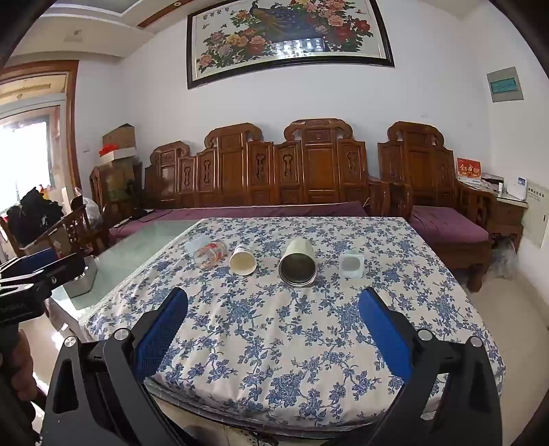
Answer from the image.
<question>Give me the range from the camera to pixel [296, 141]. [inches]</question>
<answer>59.8 in</answer>
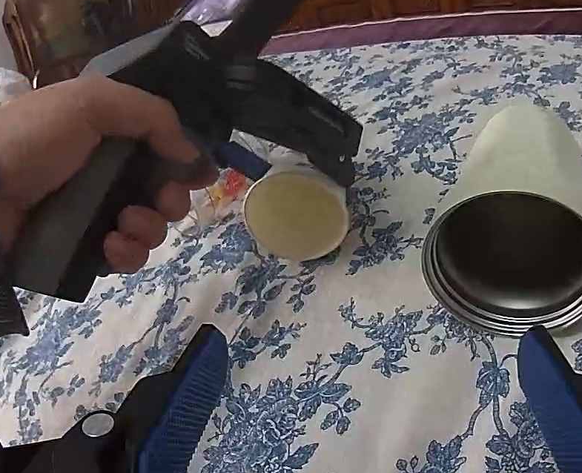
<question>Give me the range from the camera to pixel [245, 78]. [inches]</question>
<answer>8.0 in</answer>
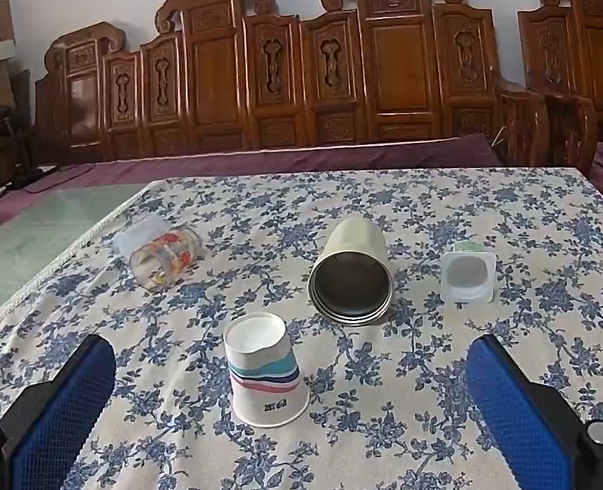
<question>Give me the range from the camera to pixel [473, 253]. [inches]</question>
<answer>18.1 in</answer>
